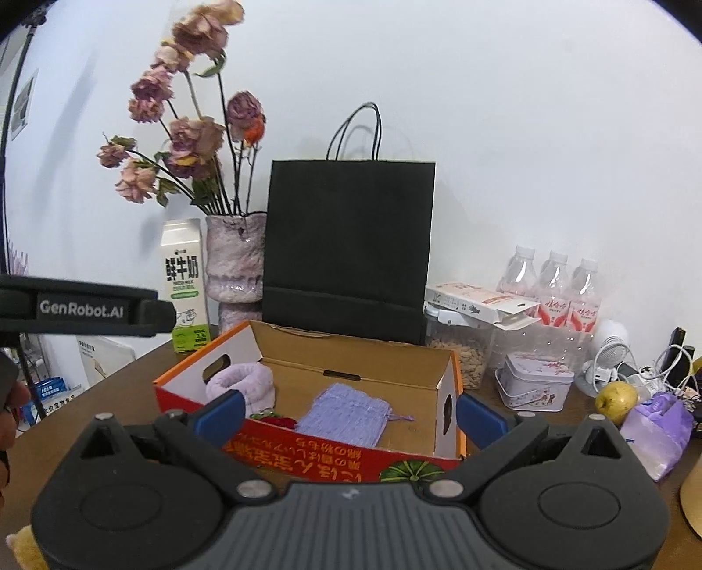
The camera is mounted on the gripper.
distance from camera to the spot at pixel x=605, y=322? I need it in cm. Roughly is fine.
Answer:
45 cm.
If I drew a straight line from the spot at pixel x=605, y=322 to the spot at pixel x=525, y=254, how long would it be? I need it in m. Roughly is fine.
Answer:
0.20 m.
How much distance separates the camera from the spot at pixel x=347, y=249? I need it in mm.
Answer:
459 mm.
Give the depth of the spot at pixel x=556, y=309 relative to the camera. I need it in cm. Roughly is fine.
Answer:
46 cm.
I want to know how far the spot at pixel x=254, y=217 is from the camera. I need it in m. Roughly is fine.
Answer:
0.49 m.
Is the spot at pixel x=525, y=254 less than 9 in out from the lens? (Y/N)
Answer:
N.
